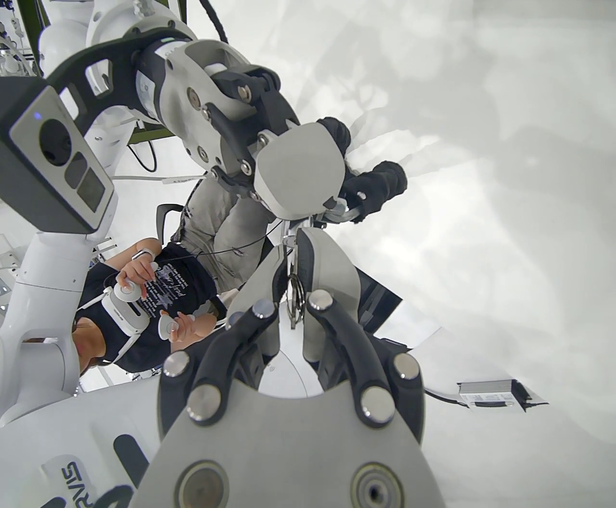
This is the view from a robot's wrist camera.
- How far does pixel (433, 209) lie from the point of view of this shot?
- roughly 0.299 meters
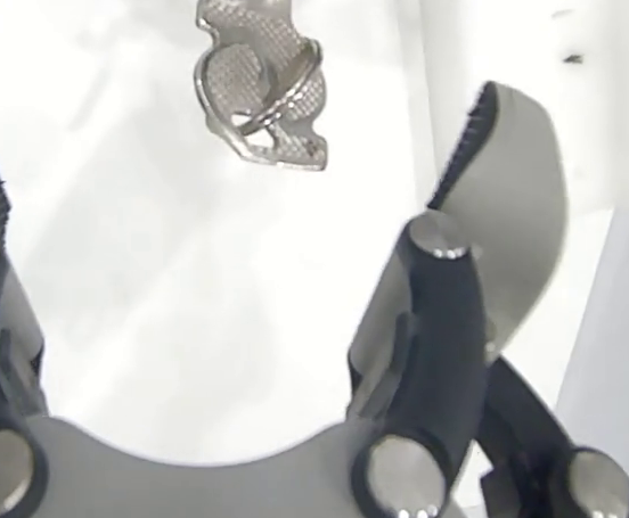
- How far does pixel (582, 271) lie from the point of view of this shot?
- roughly 0.525 meters
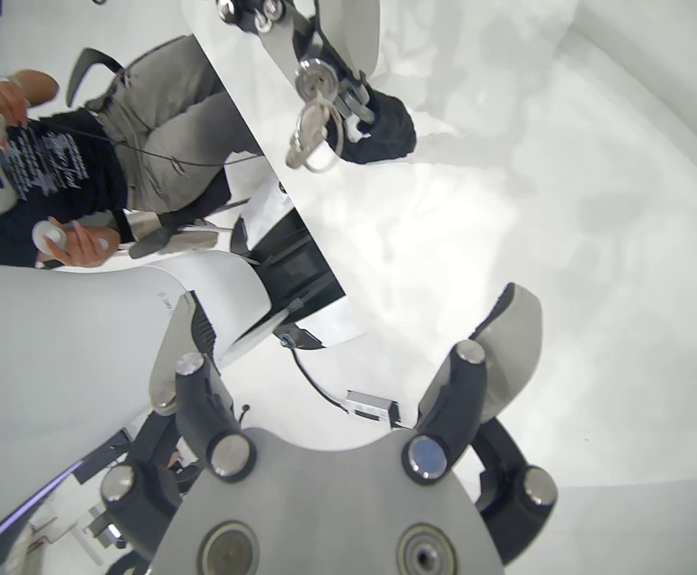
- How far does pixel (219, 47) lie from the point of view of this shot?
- roughly 0.397 meters
